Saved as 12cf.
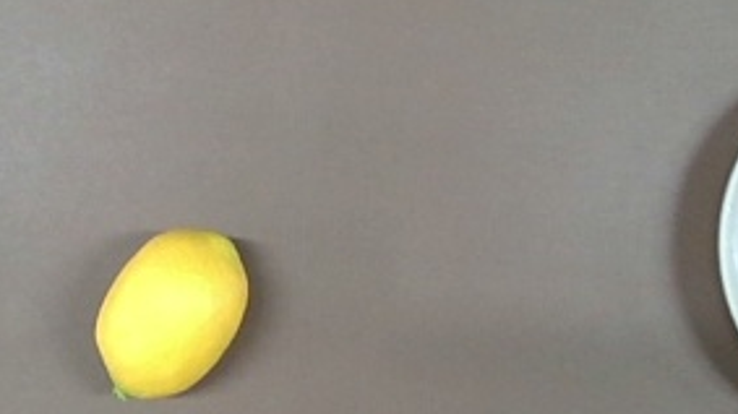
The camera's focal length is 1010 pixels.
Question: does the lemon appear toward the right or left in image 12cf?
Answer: left

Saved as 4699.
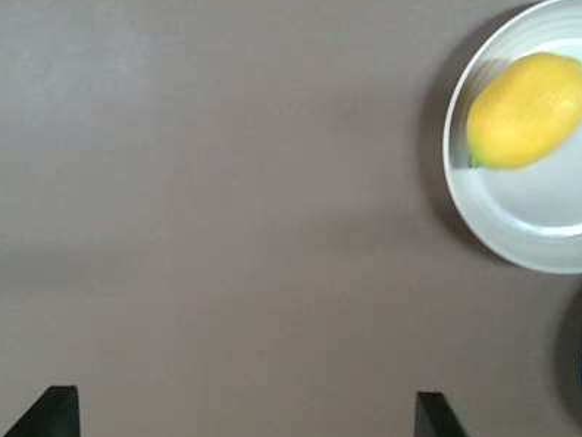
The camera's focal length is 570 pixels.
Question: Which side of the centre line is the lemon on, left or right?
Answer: right

